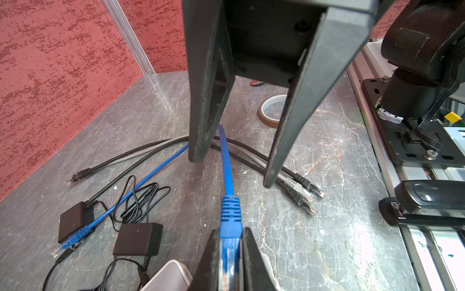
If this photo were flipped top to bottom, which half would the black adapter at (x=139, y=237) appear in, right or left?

Left.

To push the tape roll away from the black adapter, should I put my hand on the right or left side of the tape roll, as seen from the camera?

Left.

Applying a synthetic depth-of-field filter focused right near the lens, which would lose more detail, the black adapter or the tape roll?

The tape roll.

